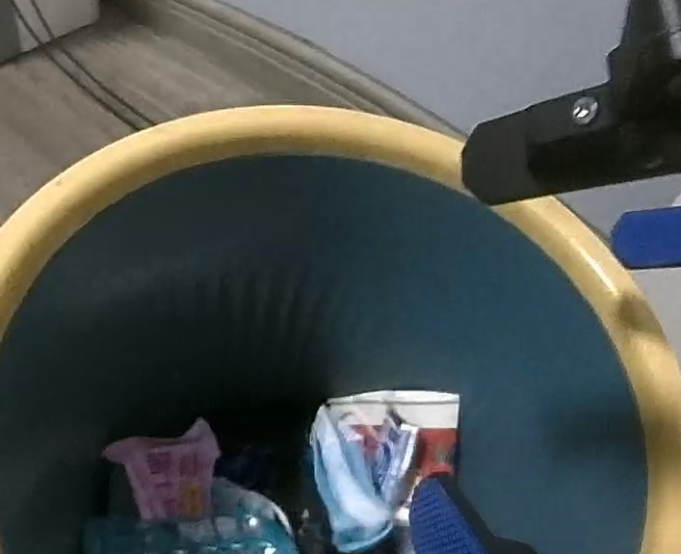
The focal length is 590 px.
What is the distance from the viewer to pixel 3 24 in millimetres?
648

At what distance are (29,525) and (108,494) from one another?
0.401 ft

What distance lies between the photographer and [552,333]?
25.1 cm

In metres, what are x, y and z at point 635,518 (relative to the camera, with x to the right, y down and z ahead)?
(0.110, 0.079, 0.180)

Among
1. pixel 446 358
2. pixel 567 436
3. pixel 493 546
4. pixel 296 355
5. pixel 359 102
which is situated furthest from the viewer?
pixel 359 102

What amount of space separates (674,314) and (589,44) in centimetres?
23.2

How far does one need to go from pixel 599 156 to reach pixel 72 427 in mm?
219

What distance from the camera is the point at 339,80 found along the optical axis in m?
0.651

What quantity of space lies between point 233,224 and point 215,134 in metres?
0.045

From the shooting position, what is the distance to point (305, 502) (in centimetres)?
30.7

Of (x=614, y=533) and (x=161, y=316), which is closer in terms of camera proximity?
(x=614, y=533)

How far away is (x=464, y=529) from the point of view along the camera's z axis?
95 millimetres

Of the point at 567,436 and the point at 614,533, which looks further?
the point at 567,436

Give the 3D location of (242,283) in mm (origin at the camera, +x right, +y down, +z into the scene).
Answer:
(-48, 3, 287)

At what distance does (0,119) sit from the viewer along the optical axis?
609 mm

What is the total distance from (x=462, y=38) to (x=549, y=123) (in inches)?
18.82

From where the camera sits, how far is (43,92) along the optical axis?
65.3 cm

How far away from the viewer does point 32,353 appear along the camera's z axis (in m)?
0.180

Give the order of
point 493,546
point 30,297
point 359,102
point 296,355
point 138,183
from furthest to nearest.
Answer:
1. point 359,102
2. point 296,355
3. point 138,183
4. point 30,297
5. point 493,546

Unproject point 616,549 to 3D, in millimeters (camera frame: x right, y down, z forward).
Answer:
(104, 90, 178)

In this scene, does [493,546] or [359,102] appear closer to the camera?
[493,546]

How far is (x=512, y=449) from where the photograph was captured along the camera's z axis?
287mm

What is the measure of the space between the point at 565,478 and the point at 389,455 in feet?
0.361
